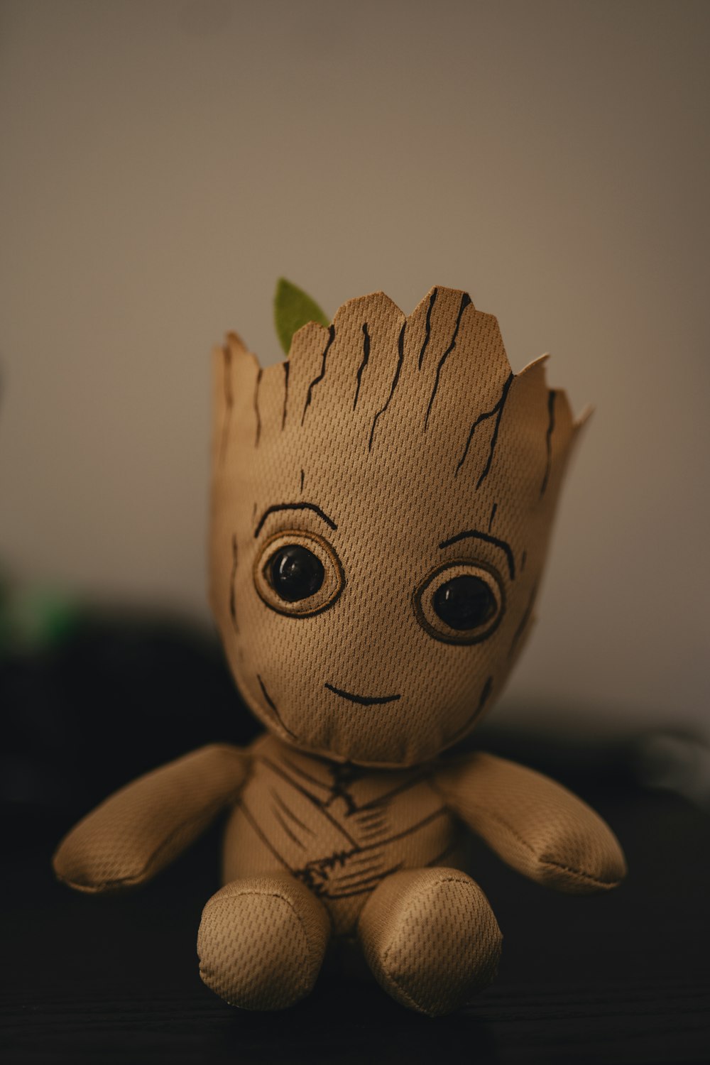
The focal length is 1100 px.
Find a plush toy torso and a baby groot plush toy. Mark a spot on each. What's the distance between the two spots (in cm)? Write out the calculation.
Plush toy torso: pixel (334, 826), depth: about 28.3 cm
Baby groot plush toy: pixel (368, 660), depth: about 27.0 cm
Difference in the image plane: about 4.5 cm
Depth difference = 28.3 - 27.0 = 1.3 cm
Straight-line distance = sqrt(difference in the image plane^2 + depth difference^2) = sqrt(4.5^2 + 1.3^2) = 4.7 cm
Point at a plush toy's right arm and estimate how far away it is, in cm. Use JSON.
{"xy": [150, 820], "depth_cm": 28.2}
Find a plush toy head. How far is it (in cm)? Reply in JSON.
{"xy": [381, 526], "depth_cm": 26.8}
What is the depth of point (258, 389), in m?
0.286
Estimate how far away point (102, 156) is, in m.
0.406
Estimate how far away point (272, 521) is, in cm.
27.5
